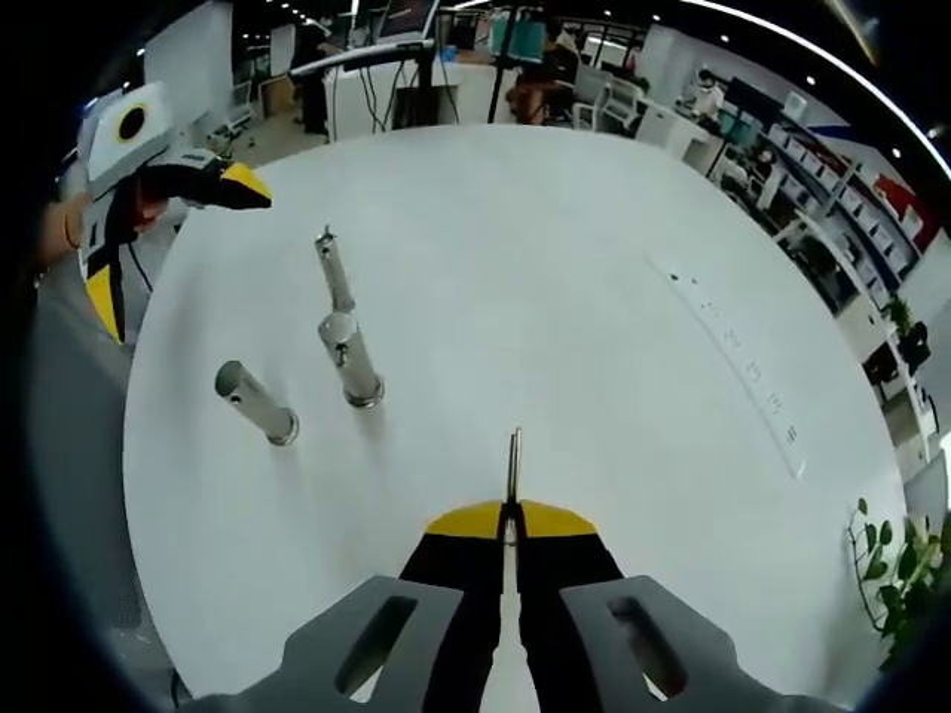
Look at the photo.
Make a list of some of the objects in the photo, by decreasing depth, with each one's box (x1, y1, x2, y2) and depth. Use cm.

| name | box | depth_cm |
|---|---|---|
| silver metal cylinder | [315, 226, 355, 313] | 20.6 |
| silver metal cylinder | [318, 312, 385, 408] | 12.9 |
| silver metal cylinder | [215, 361, 299, 446] | 10.7 |

